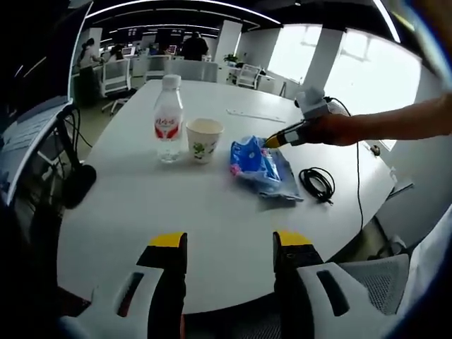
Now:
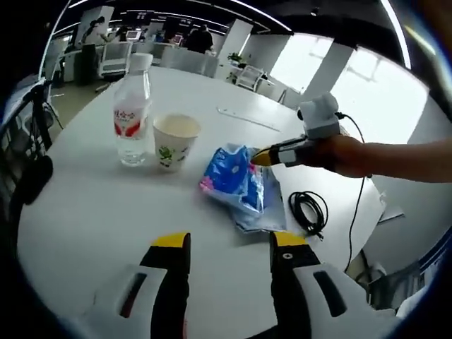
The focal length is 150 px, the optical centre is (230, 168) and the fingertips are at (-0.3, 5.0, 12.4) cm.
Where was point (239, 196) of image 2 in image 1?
[264, 172]
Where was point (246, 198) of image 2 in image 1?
[268, 173]
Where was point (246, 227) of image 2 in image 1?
[269, 194]
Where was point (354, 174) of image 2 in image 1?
[347, 142]
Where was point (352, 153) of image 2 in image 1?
[342, 126]
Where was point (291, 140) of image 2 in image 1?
[293, 125]
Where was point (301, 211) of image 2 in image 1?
[310, 183]
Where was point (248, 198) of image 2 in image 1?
[268, 173]
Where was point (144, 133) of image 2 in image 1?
[180, 134]
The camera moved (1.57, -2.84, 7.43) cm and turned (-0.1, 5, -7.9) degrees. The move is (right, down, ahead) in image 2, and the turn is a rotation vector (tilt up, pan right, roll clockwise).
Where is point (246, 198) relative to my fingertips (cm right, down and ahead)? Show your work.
Match in image 1: (268, 173)
Lens distortion: small
With the camera's turn undone = (268, 173) rotated by (0.1, -5, 7.9) degrees = (253, 177)
Disparity in y = 177 - 198 = -21 px
Pixels from centre = 177 - 168 = 9 px
Depth = (focal length * move down - pixels from centre * move ahead) / disparity = (150 * (-2.84) - 9 * 7.43) / (-21) = (-426 - 66.87) / (-21) = -492.87 / (-21) = 23.5 cm
Right of the camera = (x - centre x) * depth / focal length = (246 - 230) * 23.5 / 150 = 2.5 cm
Down from the camera = (y - centre y) * depth / focal length = (198 - 168) * 23.5 / 150 = 4.7 cm
From the fingertips = (right, down, depth) - fingertips = (2.5, 4.7, 23.5) - (-0.3, 5.0, 12.4) = (2.8, -0.3, 11.1) cm
Between the fingers? no
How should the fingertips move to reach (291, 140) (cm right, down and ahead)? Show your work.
Match in image 1: (293, 125)
Lens distortion: small
With the camera's turn undone = (293, 125) rotated by (0.1, -5, 7.9) degrees = (283, 134)
Disparity in x = 283 - 291 = -8 px, too small to triangulate
Depth ≈ 27.7 cm
Right of the camera ≈ 12.1 cm
Down from the camera ≈ -5.5 cm
From the fingertips = (right, down, depth) - fingertips = (12.1, -5.5, 27.7) - (-0.3, 5.0, 12.4) = (12.4, -10.5, 15.3) cm
Between the fingers? no
